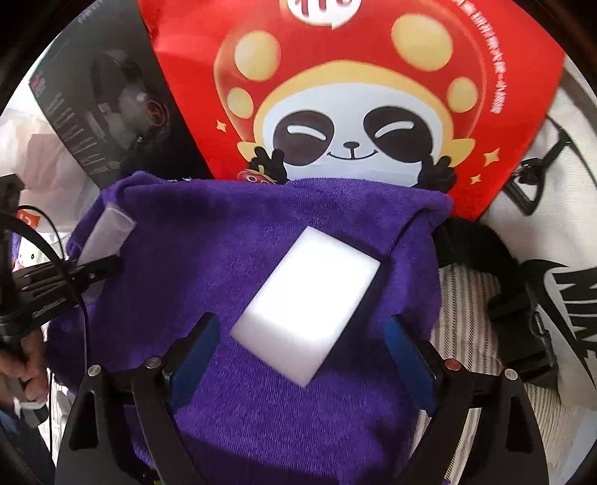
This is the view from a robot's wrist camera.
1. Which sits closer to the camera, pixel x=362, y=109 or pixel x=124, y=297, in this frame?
pixel x=362, y=109
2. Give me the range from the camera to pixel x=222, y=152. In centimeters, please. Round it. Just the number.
15
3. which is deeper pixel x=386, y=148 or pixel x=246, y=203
pixel x=246, y=203
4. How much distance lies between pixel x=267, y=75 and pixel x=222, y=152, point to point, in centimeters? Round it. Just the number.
7
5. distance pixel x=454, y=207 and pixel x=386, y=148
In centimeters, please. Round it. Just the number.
7
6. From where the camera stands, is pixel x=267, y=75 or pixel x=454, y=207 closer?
pixel x=267, y=75
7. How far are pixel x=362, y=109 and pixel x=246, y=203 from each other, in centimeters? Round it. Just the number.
10
